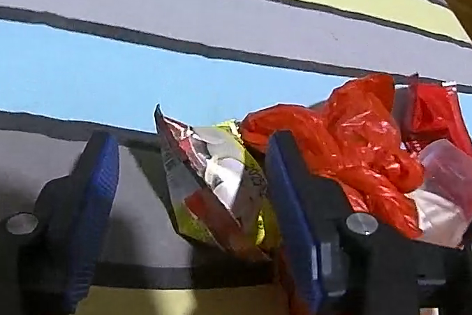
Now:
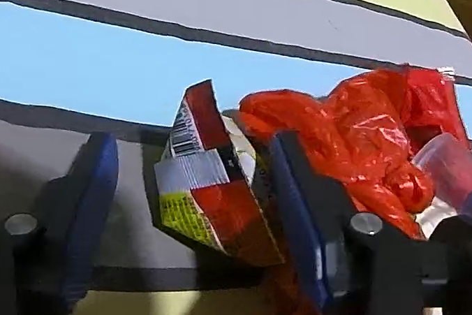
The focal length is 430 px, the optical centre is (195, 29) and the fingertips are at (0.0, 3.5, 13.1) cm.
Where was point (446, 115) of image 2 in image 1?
[452, 124]
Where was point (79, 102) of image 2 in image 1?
[108, 116]
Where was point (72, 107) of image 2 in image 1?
[104, 121]
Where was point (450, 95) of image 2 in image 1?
[455, 104]
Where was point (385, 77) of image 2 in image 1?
[376, 81]
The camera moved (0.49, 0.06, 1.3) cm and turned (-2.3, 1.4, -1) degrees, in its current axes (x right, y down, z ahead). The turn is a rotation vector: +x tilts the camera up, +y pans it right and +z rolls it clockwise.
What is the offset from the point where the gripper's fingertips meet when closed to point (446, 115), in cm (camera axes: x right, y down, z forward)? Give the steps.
In image 1: (452, 124)
Lens distortion: too large to triangulate
Depth by eye ≈ 20.9 cm
Right of the camera ≈ 14.1 cm
Down from the camera ≈ 4.9 cm
Offset = (right, down, depth) - fingertips = (14.1, 4.9, 20.9) - (0.0, 3.5, 13.1) = (14.1, 1.4, 7.8) cm
Would the fingertips close on that exact spot? no
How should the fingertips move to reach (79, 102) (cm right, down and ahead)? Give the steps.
In image 1: (108, 116)
Lens distortion: too large to triangulate
Depth by eye ≈ 14.3 cm
Right of the camera ≈ -4.0 cm
Down from the camera ≈ 2.5 cm
Offset = (right, down, depth) - fingertips = (-4.0, 2.5, 14.3) - (0.0, 3.5, 13.1) = (-4.0, -1.0, 1.2) cm
Would the fingertips close on that exact spot? no
